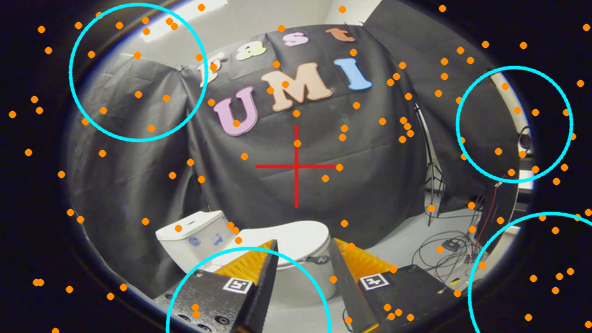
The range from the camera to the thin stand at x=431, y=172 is 831 millimeters.
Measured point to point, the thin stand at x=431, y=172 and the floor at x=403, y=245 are 638 millimeters apart.
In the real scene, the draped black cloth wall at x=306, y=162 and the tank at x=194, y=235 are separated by 663 millimeters, point to point.
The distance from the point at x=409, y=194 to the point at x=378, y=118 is 633 millimeters.
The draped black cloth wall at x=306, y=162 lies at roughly 832 millimeters from the camera.
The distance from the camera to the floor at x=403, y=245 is 704 millimeters.
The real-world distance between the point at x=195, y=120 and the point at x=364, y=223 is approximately 1392 millimeters.
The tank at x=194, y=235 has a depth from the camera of 409 millimeters.
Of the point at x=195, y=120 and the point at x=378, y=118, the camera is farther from the point at x=195, y=120.
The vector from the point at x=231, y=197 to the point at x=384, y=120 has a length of 1056 millimeters.
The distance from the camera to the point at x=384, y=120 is 746 millimeters.
